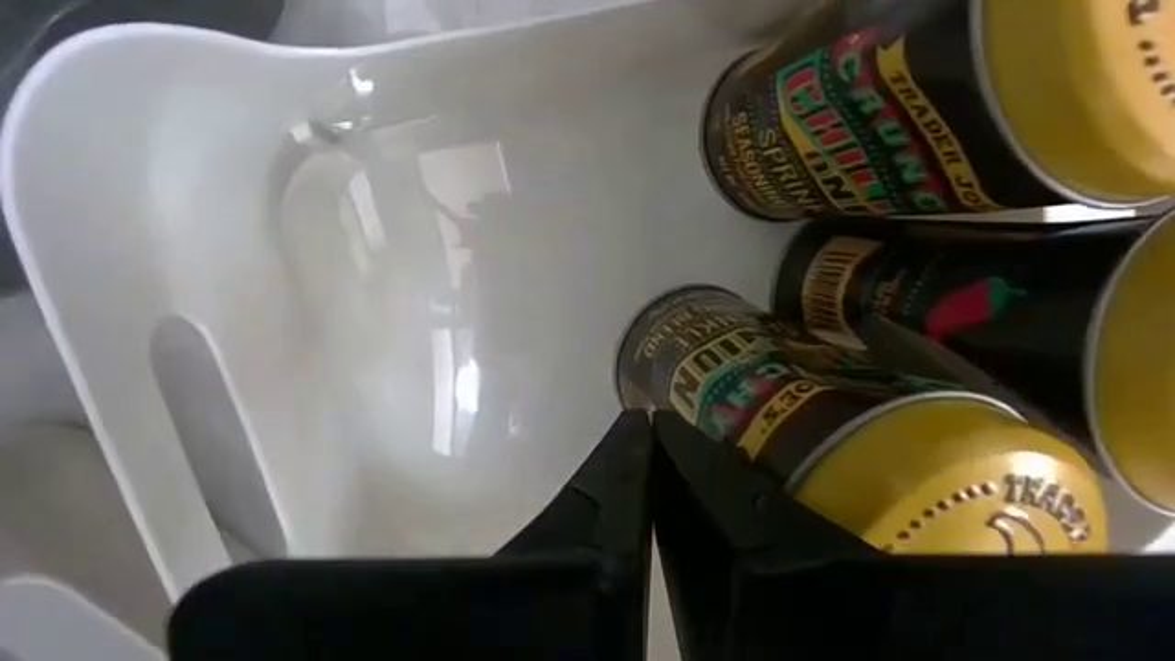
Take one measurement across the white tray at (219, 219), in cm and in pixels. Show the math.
Real size ≈ 16.6 cm
Opposite edges: (45, 317), (769, 282)
Size in pixels = sqrt((769 - 45)^2 + (317 - 282)^2) = 725 px
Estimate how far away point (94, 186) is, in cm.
8.8
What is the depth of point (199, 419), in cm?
10.9
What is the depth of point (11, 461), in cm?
13.0
